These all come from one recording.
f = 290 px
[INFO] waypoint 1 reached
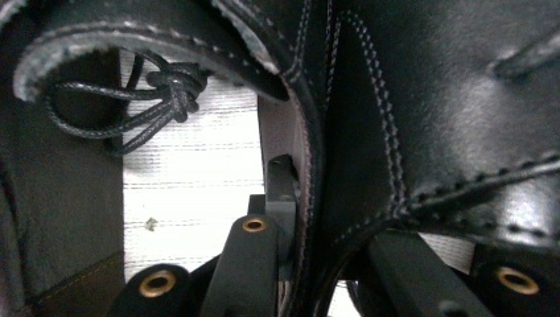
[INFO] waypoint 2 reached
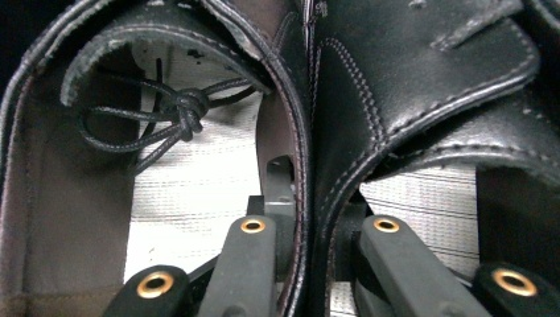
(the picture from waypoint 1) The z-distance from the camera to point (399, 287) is 2.2 inches.
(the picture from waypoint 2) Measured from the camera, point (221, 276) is 2.2 inches away.
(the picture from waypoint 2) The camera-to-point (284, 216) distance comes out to 3.2 inches.
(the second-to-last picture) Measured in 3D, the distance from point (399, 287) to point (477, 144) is 1.2 inches.
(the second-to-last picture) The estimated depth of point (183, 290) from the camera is 2.2 inches.
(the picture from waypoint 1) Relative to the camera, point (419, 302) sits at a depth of 2.0 inches.
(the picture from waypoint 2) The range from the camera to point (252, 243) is 2.6 inches.
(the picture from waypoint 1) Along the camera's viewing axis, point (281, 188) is 3.5 inches out.
